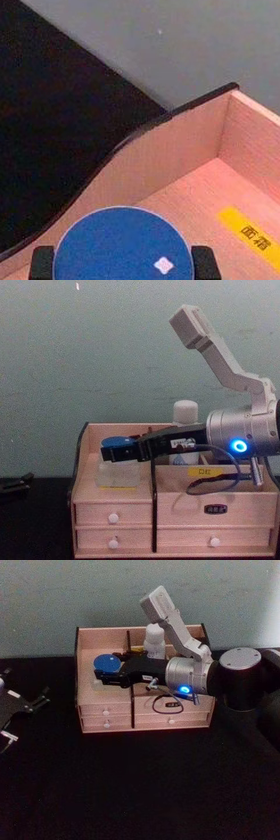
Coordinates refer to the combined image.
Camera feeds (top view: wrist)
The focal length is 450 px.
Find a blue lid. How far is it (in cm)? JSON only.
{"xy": [123, 272], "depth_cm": 15.1}
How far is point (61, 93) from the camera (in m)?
0.502
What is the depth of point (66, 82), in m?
0.517
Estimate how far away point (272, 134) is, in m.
0.250
